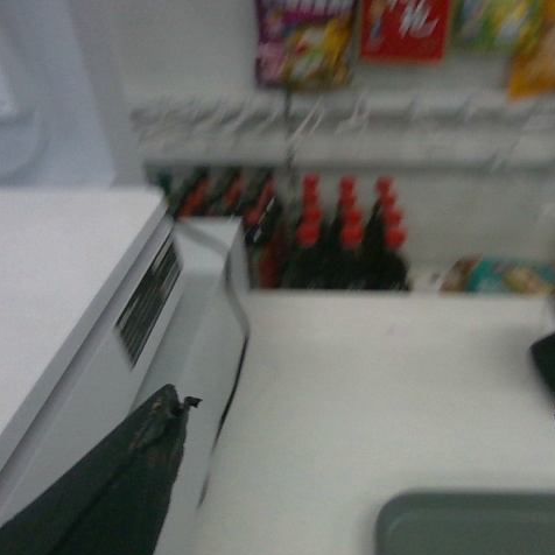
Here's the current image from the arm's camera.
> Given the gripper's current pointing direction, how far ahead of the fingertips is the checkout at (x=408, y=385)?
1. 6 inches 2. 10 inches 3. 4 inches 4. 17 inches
2.
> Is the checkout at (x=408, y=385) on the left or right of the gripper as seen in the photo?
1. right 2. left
1.
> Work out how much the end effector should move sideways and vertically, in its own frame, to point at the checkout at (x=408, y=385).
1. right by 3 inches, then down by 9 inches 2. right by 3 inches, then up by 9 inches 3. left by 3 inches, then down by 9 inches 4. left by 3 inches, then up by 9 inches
1.
